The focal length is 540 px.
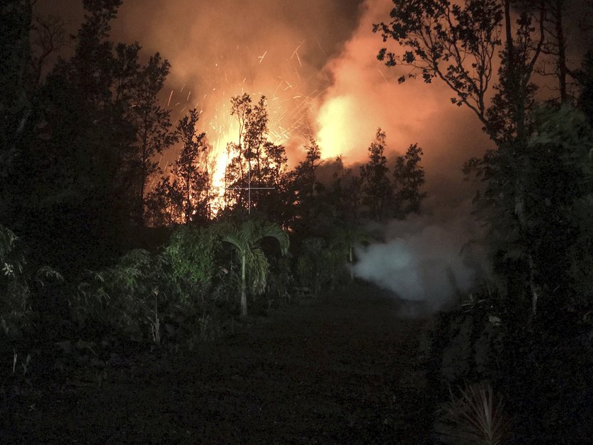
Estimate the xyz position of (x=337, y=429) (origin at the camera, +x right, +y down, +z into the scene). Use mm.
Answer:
(460, 2320, 6103)

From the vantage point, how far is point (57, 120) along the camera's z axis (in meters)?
10.3

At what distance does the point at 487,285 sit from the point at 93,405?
836 centimetres

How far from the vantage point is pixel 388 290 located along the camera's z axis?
78.9 feet

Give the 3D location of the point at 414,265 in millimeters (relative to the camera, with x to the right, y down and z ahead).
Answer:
(5126, 1859, 23668)

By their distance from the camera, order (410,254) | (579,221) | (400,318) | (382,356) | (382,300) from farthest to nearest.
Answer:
(410,254)
(382,300)
(400,318)
(382,356)
(579,221)

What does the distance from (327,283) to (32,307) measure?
15633 millimetres

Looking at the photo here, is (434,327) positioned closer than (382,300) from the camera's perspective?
Yes

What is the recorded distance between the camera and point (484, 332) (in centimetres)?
950

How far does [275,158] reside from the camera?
109 ft

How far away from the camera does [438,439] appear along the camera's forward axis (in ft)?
18.9

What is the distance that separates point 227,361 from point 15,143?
5.10 m

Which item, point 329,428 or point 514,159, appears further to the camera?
point 514,159

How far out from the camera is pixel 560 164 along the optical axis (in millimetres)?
8200

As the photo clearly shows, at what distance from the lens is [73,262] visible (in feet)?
34.4

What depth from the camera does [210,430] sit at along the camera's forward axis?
19.5 feet

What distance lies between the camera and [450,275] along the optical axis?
20127mm

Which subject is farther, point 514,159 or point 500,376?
point 514,159

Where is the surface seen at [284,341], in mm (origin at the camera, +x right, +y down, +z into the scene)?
(-251, 2481, 11318)

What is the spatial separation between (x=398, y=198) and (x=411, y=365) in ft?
132

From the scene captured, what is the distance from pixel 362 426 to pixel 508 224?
428 centimetres

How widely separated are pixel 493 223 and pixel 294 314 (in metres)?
7.65

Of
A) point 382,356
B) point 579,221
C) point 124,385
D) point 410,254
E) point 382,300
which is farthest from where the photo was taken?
point 410,254
